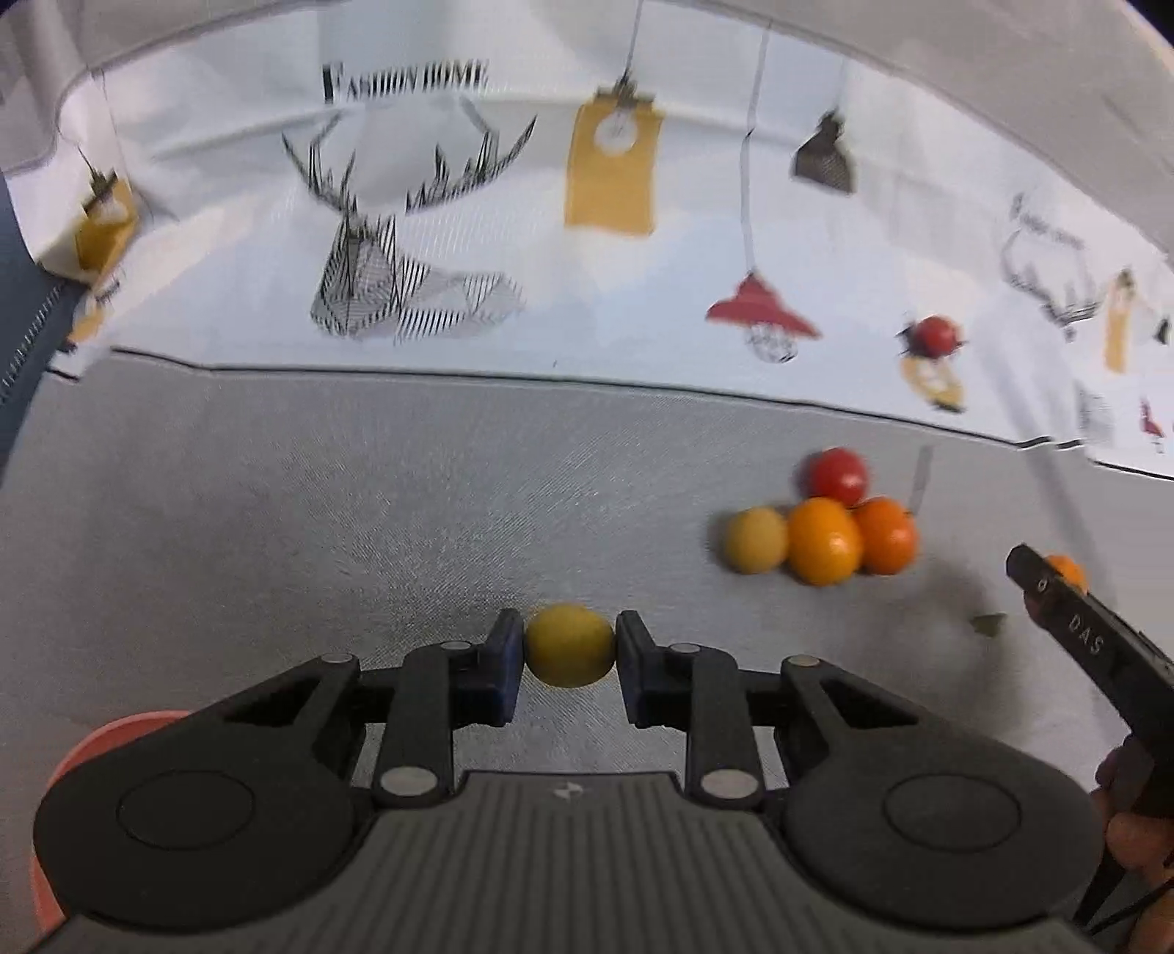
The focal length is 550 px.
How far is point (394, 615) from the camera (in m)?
0.209
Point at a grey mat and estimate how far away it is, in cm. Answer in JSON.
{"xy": [331, 514], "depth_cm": 22.6}
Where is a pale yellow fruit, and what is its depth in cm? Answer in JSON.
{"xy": [756, 539], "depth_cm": 23.0}
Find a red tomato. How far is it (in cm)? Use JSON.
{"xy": [837, 475], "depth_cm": 24.5}
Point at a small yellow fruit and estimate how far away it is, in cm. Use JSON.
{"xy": [571, 646], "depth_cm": 12.8}
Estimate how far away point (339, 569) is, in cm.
21.5
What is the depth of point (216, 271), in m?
0.281
